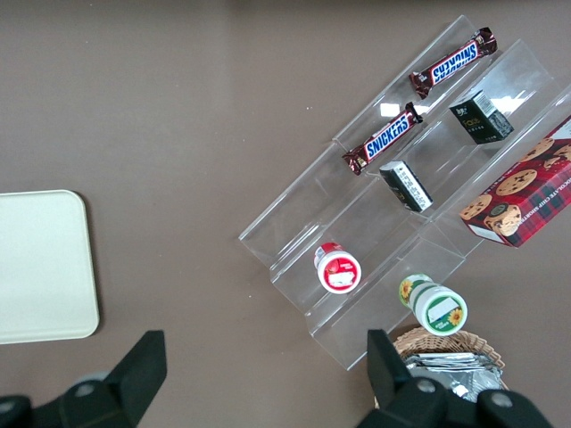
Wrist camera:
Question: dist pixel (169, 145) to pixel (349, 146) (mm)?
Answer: about 295 millimeters

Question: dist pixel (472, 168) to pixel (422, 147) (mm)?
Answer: about 84 millimeters

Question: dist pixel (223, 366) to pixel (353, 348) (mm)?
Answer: about 244 millimeters

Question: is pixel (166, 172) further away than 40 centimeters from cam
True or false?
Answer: true

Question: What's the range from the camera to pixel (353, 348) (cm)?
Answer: about 53.3 centimeters

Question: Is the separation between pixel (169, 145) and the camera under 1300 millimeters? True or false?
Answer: true

